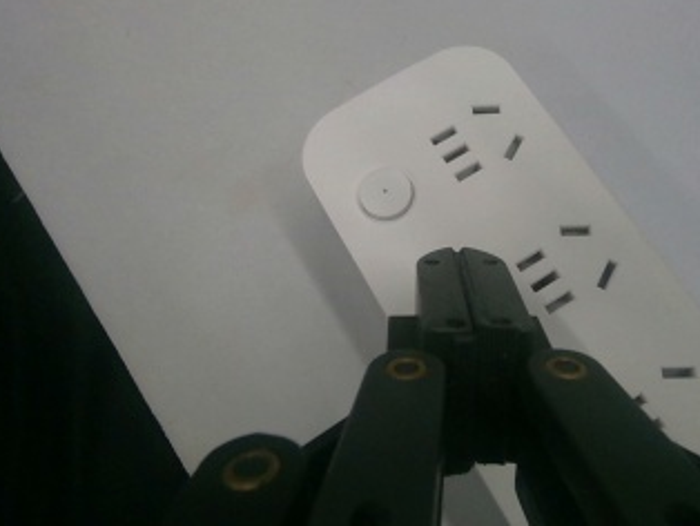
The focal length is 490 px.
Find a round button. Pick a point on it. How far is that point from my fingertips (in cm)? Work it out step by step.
Where the fingertips would meet: at (442, 295), depth: about 11.2 cm
Round button: at (384, 192), depth: about 13.0 cm
Ahead = object depth - fingertip depth = 13.0 - 11.2 = 1.8 cm
Right of the fingertips: about -1.4 cm
Down from the fingertips: about -2.6 cm
Distance = sqrt(ahead^2 + right^2 + down^2) = sqrt(1.8^2 + (-1.4)^2 + (-2.6)^2) = 3.5 cm
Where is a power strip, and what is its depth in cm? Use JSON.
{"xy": [446, 166], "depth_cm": 13.2}
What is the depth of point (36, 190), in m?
0.170
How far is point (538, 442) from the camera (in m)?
0.068
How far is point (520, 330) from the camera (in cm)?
7.7
